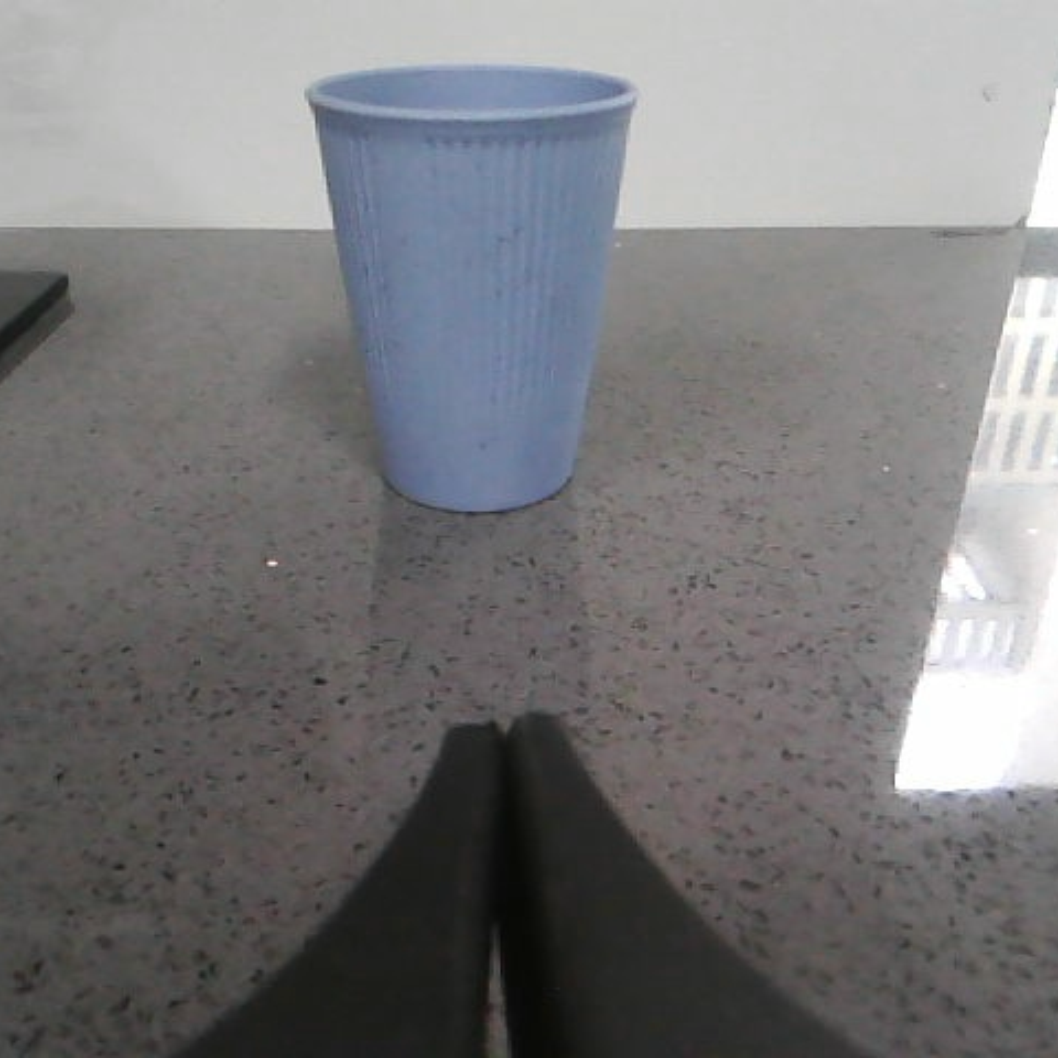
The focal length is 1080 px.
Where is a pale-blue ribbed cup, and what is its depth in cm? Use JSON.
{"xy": [474, 289], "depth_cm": 25.6}
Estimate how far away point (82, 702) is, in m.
0.227
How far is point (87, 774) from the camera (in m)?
0.208
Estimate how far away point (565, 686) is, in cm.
23.2
